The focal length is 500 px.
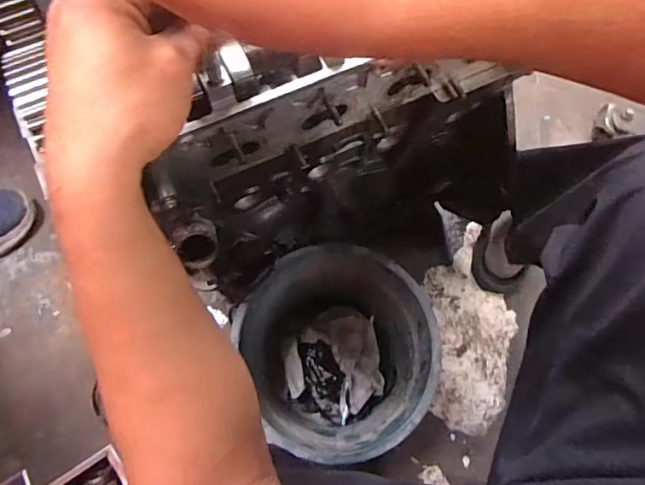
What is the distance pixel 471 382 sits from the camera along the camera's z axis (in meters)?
0.860

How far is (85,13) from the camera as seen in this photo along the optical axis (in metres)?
0.236

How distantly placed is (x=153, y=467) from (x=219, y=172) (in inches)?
10.57

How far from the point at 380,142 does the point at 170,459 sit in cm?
42.9

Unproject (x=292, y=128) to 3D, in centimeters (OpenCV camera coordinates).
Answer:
(-2.8, -10.6, 46.8)

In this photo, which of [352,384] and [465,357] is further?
[465,357]

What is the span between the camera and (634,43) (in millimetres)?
138

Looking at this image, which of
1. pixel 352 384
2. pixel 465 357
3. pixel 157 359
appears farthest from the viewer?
pixel 465 357

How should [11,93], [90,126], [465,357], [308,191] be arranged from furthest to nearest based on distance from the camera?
[465,357] > [308,191] > [11,93] > [90,126]

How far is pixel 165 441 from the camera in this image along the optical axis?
29.4 cm

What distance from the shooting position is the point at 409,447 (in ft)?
2.697

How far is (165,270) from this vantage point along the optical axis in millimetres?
281

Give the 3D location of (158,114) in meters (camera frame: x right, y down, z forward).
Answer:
(-0.083, -0.065, 0.255)

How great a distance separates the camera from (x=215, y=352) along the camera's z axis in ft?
1.018

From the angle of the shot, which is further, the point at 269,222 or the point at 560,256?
the point at 269,222

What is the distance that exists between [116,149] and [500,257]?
0.735 meters

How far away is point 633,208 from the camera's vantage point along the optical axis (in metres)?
0.441

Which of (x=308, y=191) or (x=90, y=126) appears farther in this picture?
(x=308, y=191)

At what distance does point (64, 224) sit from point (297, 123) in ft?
0.843

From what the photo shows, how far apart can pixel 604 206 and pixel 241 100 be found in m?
0.347

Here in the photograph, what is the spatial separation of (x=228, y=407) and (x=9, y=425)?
70.1cm

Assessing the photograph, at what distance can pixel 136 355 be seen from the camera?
272mm

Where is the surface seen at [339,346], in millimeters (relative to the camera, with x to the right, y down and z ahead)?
(26, 164, 791)
